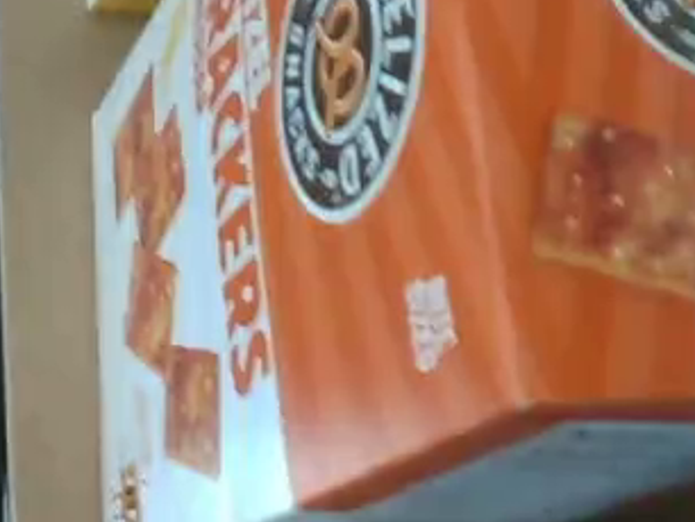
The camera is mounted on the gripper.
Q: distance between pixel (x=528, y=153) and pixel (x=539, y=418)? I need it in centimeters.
3.7 cm
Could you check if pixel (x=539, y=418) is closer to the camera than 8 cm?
Nope
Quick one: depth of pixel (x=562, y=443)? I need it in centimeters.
20.4 cm
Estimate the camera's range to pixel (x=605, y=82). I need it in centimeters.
20.0 cm
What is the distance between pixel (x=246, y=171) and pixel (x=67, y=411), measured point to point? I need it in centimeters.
12.8 cm
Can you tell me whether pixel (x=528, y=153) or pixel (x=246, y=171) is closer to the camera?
Pixel (x=528, y=153)
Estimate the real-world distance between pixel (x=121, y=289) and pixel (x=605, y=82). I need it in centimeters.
18.6 cm
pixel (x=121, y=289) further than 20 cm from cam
Yep
